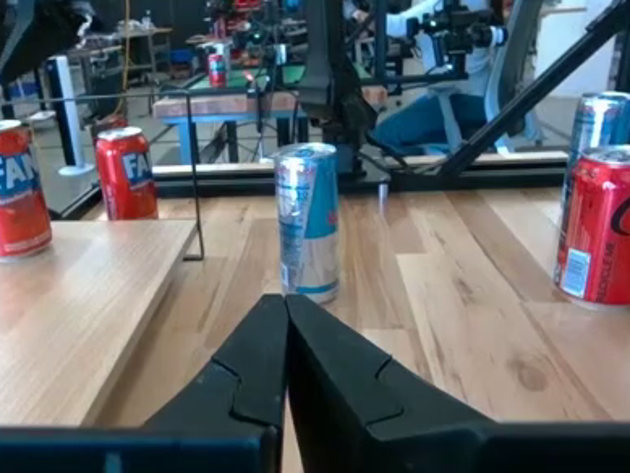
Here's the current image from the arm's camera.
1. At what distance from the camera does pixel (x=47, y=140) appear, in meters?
4.482 meters
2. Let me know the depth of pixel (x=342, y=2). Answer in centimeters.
68.4 centimeters
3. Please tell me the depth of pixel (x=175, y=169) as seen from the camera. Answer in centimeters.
84.3 centimeters
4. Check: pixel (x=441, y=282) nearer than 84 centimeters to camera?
Yes
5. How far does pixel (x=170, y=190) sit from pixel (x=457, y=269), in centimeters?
43.6 centimeters
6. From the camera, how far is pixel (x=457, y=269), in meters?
0.538 meters
